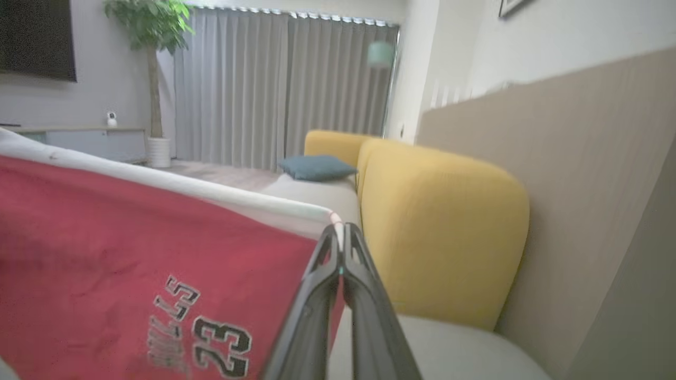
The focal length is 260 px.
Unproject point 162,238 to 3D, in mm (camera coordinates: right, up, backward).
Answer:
(-109, -17, -160)

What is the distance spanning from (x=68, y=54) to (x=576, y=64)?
3.498m

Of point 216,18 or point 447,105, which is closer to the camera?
point 447,105

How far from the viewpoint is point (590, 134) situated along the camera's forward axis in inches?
18.28

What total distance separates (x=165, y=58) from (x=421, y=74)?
3428 mm

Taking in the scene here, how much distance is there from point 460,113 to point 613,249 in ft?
2.816

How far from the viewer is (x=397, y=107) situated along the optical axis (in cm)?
271.7

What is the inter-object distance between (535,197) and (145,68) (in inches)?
160.48

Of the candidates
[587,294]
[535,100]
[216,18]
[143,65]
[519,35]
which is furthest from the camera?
[216,18]

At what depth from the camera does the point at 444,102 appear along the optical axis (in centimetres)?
166.8

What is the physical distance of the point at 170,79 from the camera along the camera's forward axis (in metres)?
3.526

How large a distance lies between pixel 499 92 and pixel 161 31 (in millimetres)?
3564

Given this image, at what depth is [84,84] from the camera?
235.7 cm

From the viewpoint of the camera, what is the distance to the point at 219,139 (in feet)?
12.578

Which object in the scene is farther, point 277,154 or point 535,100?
point 277,154

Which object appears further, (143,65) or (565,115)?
(143,65)

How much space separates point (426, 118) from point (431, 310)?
130.1 centimetres

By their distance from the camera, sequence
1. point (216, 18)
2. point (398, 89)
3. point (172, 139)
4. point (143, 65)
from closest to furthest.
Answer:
point (398, 89)
point (143, 65)
point (216, 18)
point (172, 139)

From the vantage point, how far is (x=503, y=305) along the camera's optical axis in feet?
2.053

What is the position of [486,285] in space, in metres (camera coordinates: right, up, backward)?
(0.338, -0.170, -0.587)

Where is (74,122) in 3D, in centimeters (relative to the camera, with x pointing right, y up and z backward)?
(-248.1, 83.1, -232.7)

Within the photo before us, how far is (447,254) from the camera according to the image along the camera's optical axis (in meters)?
0.567

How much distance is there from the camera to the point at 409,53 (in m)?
2.470
